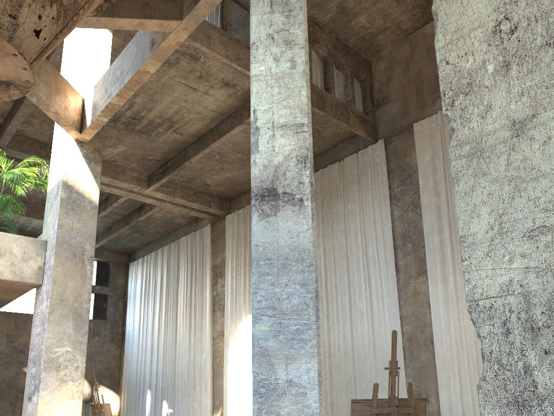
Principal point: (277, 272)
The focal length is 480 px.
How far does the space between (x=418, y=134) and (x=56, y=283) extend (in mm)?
9844

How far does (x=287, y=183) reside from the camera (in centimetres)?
244

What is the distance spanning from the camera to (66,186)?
24.5 ft

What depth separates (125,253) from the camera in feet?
84.5

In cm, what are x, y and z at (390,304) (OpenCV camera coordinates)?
(299, 85, 1256)

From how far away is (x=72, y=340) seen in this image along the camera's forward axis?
23.2 ft

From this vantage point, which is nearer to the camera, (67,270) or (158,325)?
(67,270)

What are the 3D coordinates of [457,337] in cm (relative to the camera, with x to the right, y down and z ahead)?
(417, 150, 1094)

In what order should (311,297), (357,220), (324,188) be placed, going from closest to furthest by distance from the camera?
1. (311,297)
2. (357,220)
3. (324,188)

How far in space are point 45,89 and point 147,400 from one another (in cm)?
1705

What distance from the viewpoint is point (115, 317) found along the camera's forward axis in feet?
82.0

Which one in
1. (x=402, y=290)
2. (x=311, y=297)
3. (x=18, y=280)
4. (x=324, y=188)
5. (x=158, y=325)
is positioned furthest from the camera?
(x=158, y=325)

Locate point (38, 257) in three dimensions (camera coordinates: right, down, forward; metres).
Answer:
(-3.69, -0.23, 7.35)

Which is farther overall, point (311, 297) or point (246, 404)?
point (246, 404)

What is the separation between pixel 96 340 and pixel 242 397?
11.0 meters

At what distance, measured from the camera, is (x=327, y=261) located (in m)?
14.6

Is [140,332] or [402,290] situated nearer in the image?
[402,290]

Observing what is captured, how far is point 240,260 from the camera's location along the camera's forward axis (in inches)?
706

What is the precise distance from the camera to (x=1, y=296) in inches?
412

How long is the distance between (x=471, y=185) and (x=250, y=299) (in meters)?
14.9

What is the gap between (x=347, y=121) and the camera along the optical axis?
13.2 metres

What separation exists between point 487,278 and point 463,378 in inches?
369

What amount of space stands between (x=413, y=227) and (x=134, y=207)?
12020 mm
